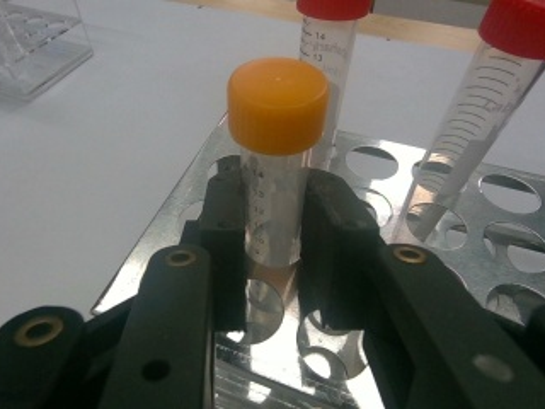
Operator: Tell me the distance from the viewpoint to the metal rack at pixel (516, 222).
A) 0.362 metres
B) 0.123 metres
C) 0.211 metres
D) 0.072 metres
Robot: B
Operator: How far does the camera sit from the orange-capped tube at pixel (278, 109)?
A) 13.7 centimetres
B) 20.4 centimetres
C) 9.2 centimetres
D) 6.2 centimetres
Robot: D
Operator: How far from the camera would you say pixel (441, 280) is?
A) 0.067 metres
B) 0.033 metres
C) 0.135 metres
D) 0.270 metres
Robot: A
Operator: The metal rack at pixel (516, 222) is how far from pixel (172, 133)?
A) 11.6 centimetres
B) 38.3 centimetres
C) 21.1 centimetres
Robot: C
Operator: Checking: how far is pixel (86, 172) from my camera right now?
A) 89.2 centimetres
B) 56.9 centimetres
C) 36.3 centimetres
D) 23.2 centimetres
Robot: D
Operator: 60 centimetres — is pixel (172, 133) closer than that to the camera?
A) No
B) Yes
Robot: B
